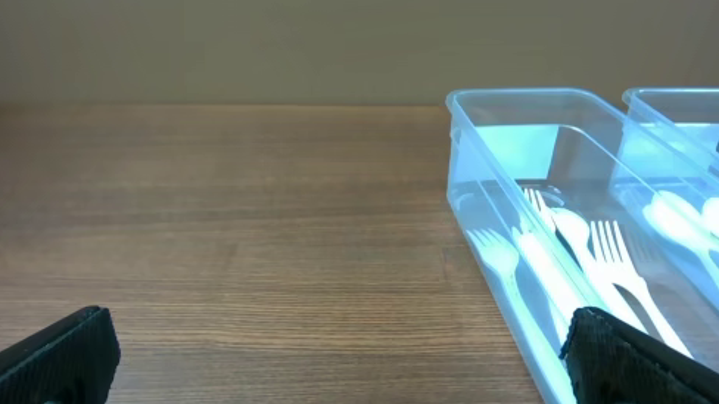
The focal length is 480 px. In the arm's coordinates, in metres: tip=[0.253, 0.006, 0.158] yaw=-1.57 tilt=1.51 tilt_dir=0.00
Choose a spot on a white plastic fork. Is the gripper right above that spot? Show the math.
White plastic fork: at (612, 254)
Where the gripper would land: below the image
Offset right in the image ~ 0.214 m
Offset up in the image ~ 0.227 m
Image right, in the arm's axes = (cos(yaw), sin(yaw)) = (cos(-1.57), sin(-1.57)) = (0.001, -1.000)
Image up, in the arm's axes = (-sin(yaw), cos(yaw)) = (1.000, 0.001)
Move = offset right * image right + offset up * image up = 0.214 * (0.001, -1.000) + 0.227 * (1.000, 0.001) = (0.227, -0.214) m
Target = tip + move = (0.253, 0.006) + (0.227, -0.214) = (0.480, -0.208) m
Distance to move = sqrt(0.227**2 + (-0.214)**2) = 0.312 m
Lined up (within 0.02 m)? 0.312 >= 0.02, so no
